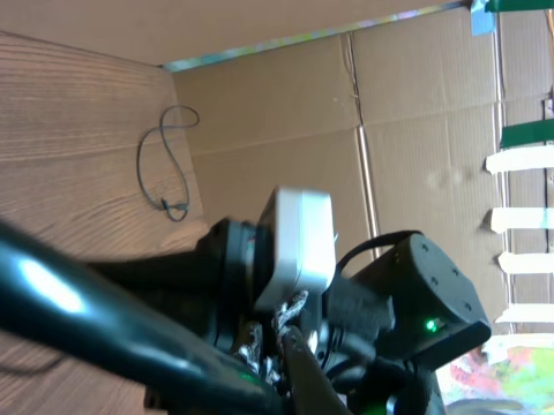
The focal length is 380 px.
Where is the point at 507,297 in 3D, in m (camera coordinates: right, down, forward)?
(0.569, 0.224, 0.920)

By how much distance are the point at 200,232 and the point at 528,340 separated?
0.875 metres

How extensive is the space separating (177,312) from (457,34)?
0.874m

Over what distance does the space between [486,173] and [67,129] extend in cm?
85.2

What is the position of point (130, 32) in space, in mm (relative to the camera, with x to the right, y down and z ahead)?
(-236, -282, 602)

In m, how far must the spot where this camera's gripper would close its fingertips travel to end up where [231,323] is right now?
0.083

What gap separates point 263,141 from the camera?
0.942 meters

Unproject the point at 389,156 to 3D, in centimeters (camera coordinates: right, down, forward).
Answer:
(26.6, -12.1, 88.8)

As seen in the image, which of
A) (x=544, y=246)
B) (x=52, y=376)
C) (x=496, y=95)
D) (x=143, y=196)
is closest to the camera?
(x=52, y=376)

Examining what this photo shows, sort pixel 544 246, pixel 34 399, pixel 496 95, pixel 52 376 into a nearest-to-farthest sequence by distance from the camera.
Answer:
pixel 34 399
pixel 52 376
pixel 496 95
pixel 544 246

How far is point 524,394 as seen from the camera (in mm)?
974

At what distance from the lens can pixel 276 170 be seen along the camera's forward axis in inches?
37.54

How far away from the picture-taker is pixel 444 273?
0.213 m

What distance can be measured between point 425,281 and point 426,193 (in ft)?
2.496

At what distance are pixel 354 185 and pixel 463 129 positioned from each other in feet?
0.890

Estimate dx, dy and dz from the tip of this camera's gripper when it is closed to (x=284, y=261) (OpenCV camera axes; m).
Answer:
(0.004, -0.015, 0.037)

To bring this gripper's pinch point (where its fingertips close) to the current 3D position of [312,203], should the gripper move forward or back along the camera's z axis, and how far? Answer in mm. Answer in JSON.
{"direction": "forward", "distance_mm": 51}

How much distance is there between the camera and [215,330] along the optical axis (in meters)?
0.167

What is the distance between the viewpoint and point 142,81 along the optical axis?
799mm

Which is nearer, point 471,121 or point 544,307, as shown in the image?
point 471,121

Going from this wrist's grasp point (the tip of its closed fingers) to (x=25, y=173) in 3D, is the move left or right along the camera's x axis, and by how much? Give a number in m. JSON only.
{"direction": "left", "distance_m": 0.327}

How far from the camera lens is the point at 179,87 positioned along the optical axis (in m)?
0.950

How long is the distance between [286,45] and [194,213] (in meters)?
0.467

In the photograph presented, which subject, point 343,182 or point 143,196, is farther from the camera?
point 343,182

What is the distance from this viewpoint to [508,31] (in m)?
0.781

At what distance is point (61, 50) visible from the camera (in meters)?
0.580
